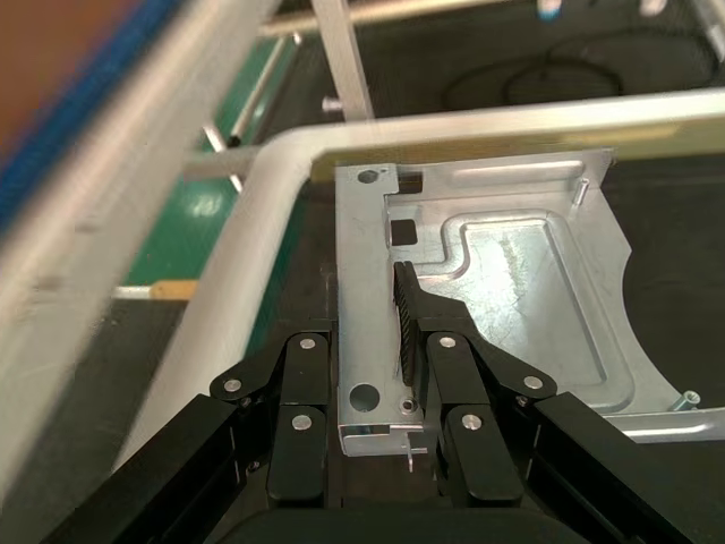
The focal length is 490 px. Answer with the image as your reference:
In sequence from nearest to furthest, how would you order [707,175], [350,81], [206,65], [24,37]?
[24,37]
[206,65]
[707,175]
[350,81]

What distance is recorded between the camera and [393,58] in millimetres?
1350

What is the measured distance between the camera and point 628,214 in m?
0.350

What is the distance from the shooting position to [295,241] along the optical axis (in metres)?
0.435

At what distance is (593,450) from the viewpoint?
9.2cm

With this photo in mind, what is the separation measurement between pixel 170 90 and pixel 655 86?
1180mm

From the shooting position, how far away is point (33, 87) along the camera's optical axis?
138 mm

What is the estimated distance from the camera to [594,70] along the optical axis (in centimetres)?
115.8

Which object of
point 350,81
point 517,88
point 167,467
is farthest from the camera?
point 517,88

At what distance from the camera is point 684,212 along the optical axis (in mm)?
343

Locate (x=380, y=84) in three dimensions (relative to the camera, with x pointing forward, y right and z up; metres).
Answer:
(1.289, 0.044, 0.488)

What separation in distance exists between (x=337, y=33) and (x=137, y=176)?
0.429 m

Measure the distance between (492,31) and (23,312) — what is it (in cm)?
142.9

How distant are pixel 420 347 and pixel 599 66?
49.95 inches

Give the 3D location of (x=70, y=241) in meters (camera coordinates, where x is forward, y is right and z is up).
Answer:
(0.165, -0.101, 0.010)

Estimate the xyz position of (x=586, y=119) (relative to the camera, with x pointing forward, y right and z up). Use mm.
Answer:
(459, 203, 139)

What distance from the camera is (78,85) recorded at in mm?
163

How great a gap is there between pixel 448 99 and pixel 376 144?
2.447ft

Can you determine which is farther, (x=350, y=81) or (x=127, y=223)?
(x=350, y=81)

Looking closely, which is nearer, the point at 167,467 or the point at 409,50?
the point at 167,467

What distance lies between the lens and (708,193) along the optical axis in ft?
1.147

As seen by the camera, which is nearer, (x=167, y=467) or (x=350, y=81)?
(x=167, y=467)

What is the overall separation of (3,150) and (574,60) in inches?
51.46
